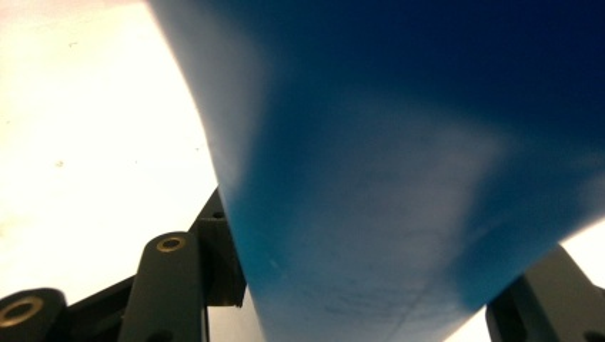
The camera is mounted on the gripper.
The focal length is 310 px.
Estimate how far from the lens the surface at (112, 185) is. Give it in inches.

7.4

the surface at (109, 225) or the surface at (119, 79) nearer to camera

surface at (109, 225)

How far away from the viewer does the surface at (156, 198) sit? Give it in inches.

7.2

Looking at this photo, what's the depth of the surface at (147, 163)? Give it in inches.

7.9

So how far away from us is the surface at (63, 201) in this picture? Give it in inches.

7.1

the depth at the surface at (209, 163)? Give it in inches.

8.0

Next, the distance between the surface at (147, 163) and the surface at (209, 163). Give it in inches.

1.5

